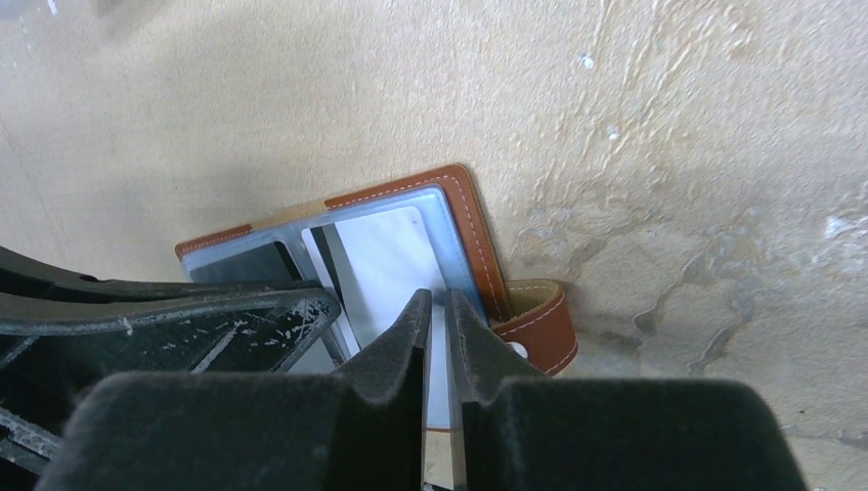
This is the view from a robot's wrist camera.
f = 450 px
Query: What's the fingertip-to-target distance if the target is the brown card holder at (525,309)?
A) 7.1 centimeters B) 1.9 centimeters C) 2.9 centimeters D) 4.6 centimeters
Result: C
